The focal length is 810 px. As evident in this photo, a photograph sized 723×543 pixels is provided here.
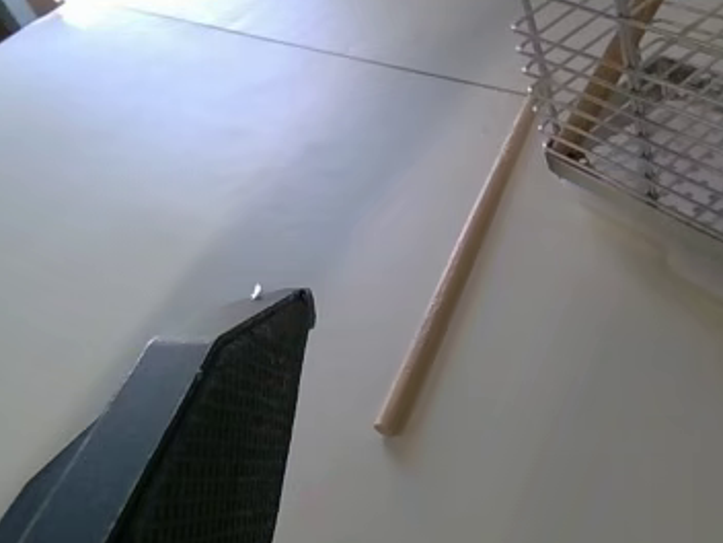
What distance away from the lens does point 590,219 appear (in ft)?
1.12

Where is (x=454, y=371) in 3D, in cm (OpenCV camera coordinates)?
(3.7, 3.8, 31.1)

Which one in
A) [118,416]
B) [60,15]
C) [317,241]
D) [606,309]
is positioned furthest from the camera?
[60,15]

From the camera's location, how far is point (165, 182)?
49.4cm

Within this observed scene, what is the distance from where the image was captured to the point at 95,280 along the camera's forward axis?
17.58 inches

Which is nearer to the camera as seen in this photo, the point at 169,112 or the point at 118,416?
the point at 118,416

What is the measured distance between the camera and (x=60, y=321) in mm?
432

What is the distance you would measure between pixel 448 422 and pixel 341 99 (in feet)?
0.84

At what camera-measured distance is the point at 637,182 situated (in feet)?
1.12

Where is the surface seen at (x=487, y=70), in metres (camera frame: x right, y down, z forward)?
(0.072, -0.114, 0.453)

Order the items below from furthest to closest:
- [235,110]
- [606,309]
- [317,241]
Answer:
[235,110], [317,241], [606,309]

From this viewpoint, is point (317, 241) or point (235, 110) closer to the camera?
point (317, 241)

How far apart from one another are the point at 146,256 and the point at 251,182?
0.224 feet

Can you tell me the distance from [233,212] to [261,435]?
1.208 feet

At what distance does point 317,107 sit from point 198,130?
0.274 feet

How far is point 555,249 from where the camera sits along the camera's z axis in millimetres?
335

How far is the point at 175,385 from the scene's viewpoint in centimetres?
7.3

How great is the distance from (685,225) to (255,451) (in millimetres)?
257

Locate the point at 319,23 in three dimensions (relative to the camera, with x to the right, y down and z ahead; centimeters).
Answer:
(-2.8, -17.5, 57.9)

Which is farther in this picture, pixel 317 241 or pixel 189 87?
pixel 189 87

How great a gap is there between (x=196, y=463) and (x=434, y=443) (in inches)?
9.05

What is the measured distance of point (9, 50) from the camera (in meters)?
0.75

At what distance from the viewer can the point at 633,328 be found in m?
0.29
